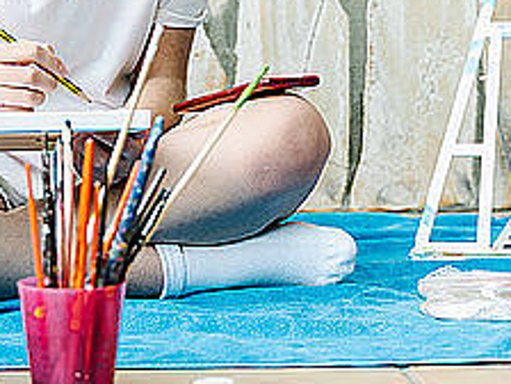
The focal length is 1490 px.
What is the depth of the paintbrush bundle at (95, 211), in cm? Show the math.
Edge pixels: (69, 120), (69, 288)
True span: about 12.4 cm
Span in pixels = 288 - 120 = 168 px
Depth = focal length * true span / span in pixels = 1490 * 12.4 / 168 = 110.0 cm
